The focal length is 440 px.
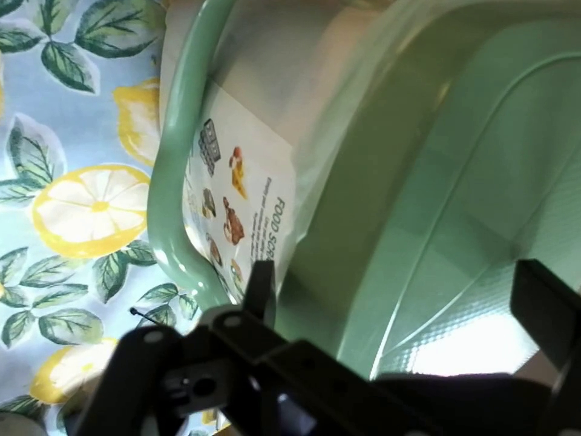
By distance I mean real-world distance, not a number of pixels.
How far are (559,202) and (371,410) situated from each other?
0.115 metres

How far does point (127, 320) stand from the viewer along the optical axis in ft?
1.255

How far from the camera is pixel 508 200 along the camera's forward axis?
0.136 meters

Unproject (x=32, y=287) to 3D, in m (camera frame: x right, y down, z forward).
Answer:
(-0.175, 0.048, 0.311)

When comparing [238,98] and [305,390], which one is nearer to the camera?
[305,390]

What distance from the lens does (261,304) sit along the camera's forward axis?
5.01 inches

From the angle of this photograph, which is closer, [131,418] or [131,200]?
[131,418]

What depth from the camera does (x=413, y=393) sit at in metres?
0.090

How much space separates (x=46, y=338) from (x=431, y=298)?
0.308 m

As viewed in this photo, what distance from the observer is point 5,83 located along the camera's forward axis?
235 millimetres

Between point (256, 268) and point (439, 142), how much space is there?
0.070 m

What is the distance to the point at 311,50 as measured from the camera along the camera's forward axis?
0.519ft

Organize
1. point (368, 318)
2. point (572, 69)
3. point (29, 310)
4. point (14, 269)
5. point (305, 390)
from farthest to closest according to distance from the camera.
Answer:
point (29, 310), point (14, 269), point (368, 318), point (572, 69), point (305, 390)

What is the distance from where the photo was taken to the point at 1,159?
25.4 cm

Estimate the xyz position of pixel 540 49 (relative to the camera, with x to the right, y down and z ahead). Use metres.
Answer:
(0.064, -0.043, 0.111)

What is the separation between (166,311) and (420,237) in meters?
0.322

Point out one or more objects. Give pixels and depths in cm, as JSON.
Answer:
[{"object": "green plastic lid", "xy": [503, 157], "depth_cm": 12.5}]

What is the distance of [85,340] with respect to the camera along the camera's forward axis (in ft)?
1.201
